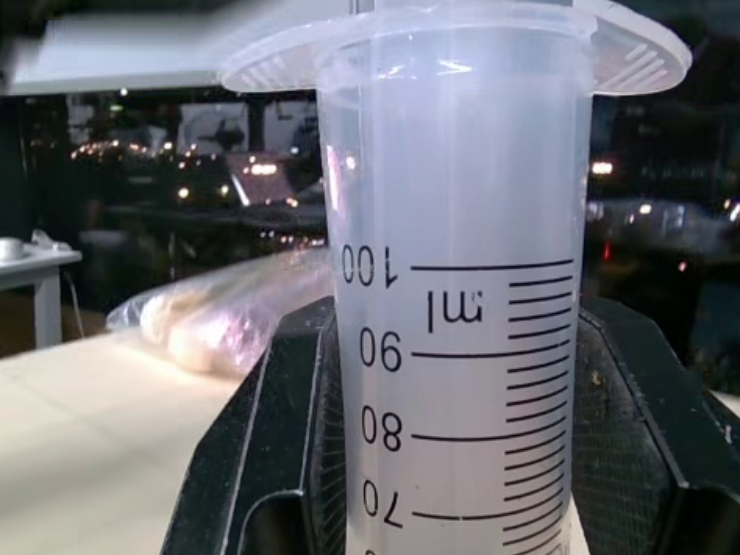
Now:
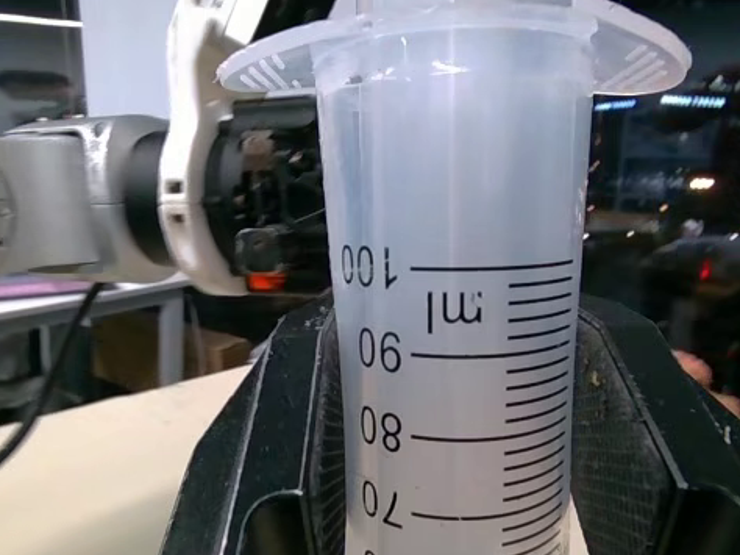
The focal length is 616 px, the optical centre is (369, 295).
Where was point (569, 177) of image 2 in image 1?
on the gripper
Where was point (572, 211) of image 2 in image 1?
on the gripper
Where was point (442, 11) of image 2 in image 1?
moved
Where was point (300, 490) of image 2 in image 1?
on the gripper
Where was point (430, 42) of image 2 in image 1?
moved
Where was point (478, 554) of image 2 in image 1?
moved
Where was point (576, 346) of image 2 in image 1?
on the gripper
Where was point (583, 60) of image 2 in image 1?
on the gripper
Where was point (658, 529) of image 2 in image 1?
on the gripper
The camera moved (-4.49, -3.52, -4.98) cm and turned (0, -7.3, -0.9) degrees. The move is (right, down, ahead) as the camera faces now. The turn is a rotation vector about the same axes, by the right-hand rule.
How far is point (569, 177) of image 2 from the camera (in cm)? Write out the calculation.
Same point in image 1: it moves with the camera, so can't triangulate
Depth ≈ 7.0 cm
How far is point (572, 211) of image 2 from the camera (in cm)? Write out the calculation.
Same point in image 1: it moves with the camera, so can't triangulate
Depth ≈ 7.1 cm
